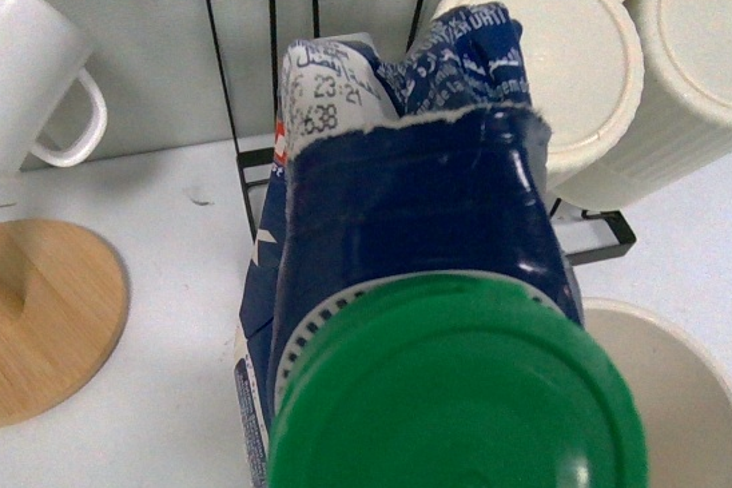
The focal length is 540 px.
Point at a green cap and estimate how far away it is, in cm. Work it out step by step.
Position in the image: (458, 464)
Opposite edges: (270, 447), (644, 447)
Span in pixels = 644 − 270 = 374 px
Real span ≈ 4.1 cm
Distance from the camera = focal length × real span ÷ span in pixels = 540 × 4.1 ÷ 374 = 5.9 cm
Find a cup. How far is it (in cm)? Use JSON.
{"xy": [699, 435], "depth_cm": 19.9}
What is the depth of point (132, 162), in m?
0.359
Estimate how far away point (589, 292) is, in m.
0.320
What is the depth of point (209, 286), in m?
0.311
